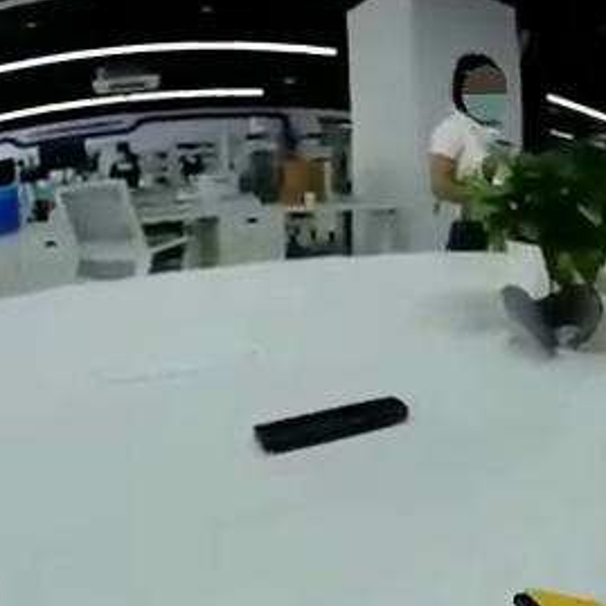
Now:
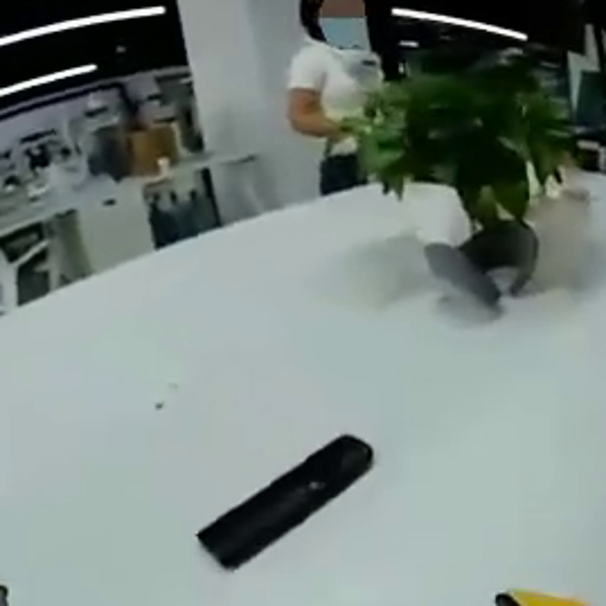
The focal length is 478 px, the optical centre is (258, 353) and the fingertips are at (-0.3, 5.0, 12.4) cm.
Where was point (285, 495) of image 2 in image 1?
[329, 419]
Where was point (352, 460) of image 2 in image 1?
[390, 413]
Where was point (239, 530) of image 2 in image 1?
[287, 431]
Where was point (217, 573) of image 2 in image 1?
[259, 456]
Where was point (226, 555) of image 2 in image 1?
[272, 443]
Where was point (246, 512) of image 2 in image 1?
[296, 422]
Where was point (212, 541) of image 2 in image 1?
[264, 433]
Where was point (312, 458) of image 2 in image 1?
[360, 404]
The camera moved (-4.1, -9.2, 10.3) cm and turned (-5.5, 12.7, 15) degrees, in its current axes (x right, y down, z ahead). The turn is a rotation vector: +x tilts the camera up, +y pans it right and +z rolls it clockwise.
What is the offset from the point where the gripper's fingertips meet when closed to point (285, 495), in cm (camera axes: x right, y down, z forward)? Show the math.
In image 1: (329, 419)
Lens distortion: small
With the camera's turn undone = (329, 419) rotated by (5.5, -12.7, -15) degrees = (232, 366)
Parallax in y = 366 - 495 = -129 px
Pixels from centre = 366 - 353 = 13 px
Depth = (focal length · move down - pixels from centre · move ahead) / parallax = (478 · (-9.2) - 13 · 10.3) / (-129) = (-4397.6 - 133.9) / (-129) = -4531.5 / (-129) = 35.1 cm
Right of the camera ≈ 2.1 cm
Down from the camera ≈ 10.8 cm
From the fingertips = (right, down, depth) - fingertips = (2.1, 10.8, 35.1) - (-0.3, 5.0, 12.4) = (2.4, 5.8, 22.7) cm
Between the fingers? no
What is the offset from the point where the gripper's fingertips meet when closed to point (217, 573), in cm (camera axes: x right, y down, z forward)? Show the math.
In image 1: (259, 456)
Lens distortion: too large to triangulate
Depth by eye ≈ 30.2 cm
Right of the camera ≈ -2.8 cm
Down from the camera ≈ 15.1 cm
From the fingertips = (right, down, depth) - fingertips = (-2.8, 15.1, 30.2) - (-0.3, 5.0, 12.4) = (-2.5, 10.1, 17.8) cm
Between the fingers? no
